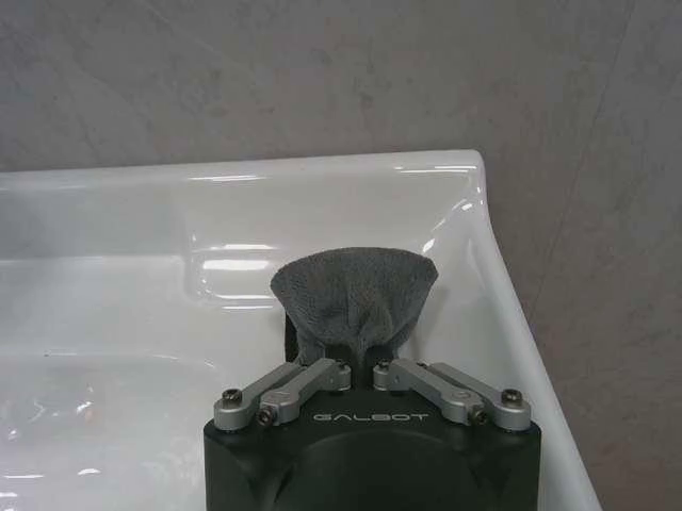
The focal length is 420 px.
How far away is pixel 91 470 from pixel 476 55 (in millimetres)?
324

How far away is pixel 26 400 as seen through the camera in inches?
10.14

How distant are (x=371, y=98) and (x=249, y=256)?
0.440ft

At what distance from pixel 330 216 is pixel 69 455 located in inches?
8.38

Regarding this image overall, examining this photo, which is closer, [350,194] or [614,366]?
[350,194]

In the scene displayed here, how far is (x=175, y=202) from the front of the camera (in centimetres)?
29.5

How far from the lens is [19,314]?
0.957 feet

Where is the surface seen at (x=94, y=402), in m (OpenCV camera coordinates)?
(-0.146, 0.088, 0.251)

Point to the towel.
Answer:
(356, 301)

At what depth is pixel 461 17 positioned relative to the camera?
0.741 ft

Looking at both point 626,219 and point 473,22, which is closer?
point 473,22

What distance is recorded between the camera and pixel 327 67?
0.809 ft

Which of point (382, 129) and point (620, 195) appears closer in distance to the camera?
point (382, 129)

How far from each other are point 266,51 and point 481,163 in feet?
0.501

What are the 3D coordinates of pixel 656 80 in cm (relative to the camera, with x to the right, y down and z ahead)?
(19.7, -10.9, 24.6)

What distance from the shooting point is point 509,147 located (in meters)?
0.277

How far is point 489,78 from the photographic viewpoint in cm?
24.7

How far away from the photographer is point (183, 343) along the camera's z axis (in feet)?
0.874
